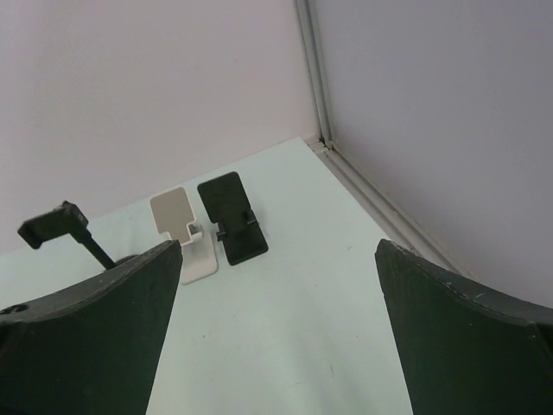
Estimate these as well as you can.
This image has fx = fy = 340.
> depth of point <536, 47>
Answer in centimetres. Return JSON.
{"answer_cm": 26}
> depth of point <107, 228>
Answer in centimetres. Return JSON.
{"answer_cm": 71}
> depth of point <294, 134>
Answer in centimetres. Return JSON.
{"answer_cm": 80}
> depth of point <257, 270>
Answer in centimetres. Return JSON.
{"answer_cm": 53}
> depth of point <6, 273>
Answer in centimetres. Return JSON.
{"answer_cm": 67}
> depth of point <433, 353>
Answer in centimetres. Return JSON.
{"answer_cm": 9}
